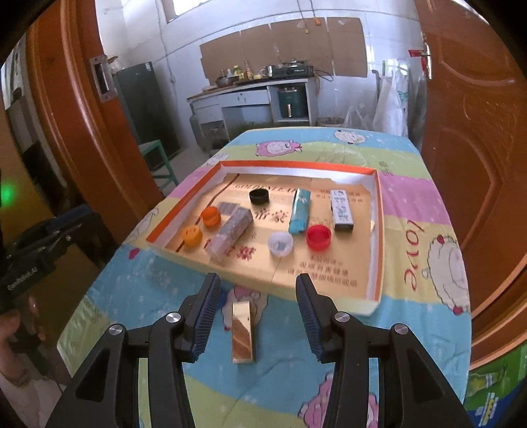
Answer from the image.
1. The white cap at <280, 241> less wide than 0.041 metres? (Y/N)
Y.
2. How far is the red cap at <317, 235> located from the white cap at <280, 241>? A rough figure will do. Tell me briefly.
0.04 metres
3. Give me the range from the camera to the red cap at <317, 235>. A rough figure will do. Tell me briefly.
Estimated at 0.24 metres.
